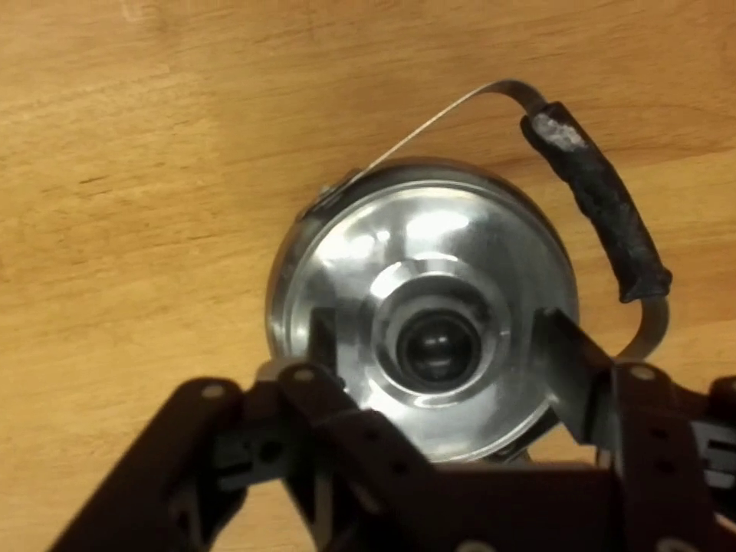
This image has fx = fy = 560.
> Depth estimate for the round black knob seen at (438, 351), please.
0.174 m
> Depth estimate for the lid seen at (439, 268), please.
0.177 m
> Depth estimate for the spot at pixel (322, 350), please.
0.138 m
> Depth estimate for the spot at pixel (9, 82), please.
0.237 m
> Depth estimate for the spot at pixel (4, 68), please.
0.236 m
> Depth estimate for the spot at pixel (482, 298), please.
0.179 m
